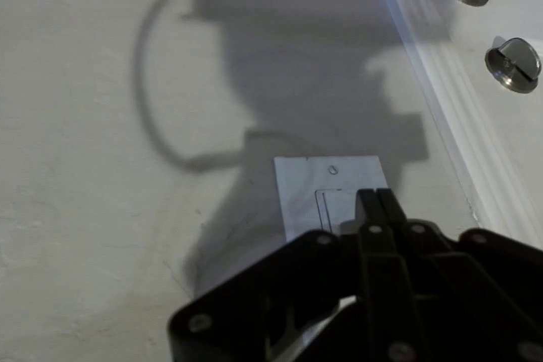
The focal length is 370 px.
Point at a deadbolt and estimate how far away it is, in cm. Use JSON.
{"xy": [513, 61], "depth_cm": 38.6}
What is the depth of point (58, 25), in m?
0.25
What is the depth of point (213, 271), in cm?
20.3
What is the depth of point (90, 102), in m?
0.23
